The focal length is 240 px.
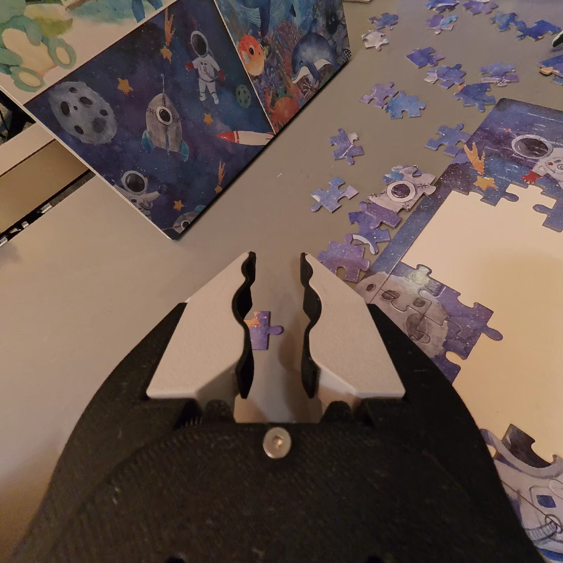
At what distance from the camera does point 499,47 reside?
254 millimetres

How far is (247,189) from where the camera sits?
8.85 inches

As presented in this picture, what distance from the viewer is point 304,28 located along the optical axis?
0.229 metres

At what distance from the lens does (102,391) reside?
6.4 centimetres

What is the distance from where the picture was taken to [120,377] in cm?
6.7

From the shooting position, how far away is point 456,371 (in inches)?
5.56

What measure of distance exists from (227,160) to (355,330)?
20.1cm

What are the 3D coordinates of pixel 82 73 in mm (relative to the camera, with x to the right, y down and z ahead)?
(-118, -124, 140)

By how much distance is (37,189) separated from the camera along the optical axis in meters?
0.269

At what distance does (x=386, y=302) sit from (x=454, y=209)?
96mm

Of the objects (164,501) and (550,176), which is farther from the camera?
(550,176)

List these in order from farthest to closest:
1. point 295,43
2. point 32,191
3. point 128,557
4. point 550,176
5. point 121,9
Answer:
point 32,191 → point 295,43 → point 550,176 → point 121,9 → point 128,557

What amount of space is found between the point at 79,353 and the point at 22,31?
7.64 inches

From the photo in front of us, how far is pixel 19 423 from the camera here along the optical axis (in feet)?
0.542

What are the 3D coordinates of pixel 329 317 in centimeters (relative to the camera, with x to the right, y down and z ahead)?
(1.8, 1.4, 8.9)

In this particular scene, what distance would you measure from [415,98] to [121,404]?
334mm

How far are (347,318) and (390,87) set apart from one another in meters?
0.292

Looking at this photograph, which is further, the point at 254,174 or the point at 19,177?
the point at 19,177

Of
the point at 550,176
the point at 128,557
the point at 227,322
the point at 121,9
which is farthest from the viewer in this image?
the point at 550,176

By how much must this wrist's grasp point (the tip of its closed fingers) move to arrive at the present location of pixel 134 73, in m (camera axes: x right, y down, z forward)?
(-0.097, -0.123, 0.004)

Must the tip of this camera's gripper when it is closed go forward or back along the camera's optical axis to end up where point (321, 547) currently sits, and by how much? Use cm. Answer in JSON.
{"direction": "back", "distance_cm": 11.5}

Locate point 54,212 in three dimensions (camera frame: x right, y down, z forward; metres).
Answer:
(-0.239, -0.072, 0.248)

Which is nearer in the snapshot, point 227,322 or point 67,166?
point 227,322

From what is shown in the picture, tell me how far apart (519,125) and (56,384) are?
433mm

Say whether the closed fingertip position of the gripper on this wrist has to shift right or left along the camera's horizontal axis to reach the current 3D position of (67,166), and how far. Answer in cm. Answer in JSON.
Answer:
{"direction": "left", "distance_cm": 25.2}

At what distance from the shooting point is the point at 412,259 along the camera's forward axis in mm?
174

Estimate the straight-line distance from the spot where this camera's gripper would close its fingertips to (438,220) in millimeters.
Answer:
130
